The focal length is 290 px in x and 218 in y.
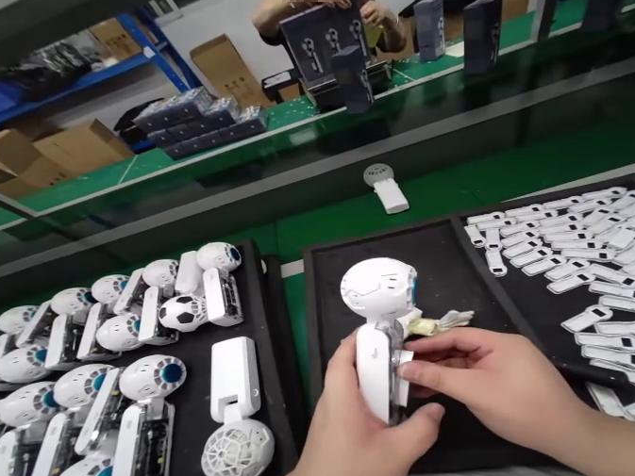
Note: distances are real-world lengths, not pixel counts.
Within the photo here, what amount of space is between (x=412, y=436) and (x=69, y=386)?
406mm

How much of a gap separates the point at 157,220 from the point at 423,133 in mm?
890

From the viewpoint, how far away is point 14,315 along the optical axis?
0.513 m

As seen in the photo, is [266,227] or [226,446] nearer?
[226,446]

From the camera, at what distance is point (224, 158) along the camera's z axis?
1234 mm

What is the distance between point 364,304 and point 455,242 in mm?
317

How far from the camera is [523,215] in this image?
1.487ft

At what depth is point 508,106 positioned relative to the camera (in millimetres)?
900

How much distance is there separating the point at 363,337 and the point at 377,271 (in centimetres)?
6.8

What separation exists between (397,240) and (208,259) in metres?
0.311

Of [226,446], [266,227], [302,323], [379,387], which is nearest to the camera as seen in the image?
[379,387]

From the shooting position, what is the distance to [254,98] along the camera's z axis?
2639 millimetres

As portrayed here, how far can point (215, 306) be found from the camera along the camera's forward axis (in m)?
0.386

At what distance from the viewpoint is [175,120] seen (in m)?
1.151

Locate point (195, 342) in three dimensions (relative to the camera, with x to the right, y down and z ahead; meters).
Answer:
(-0.169, 0.192, 0.403)

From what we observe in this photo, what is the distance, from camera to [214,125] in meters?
1.154

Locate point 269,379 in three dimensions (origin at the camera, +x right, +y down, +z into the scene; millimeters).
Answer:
(-55, 212, 314)

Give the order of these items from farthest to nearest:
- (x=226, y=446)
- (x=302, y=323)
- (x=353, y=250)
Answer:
(x=353, y=250) > (x=302, y=323) > (x=226, y=446)

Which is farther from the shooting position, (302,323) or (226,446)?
(302,323)

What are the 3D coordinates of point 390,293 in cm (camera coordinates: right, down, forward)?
(5.1, 5.2, 19.8)

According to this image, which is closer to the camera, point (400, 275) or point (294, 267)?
point (400, 275)

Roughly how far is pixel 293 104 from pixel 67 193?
42.43 inches

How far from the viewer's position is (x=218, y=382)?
1.003 feet
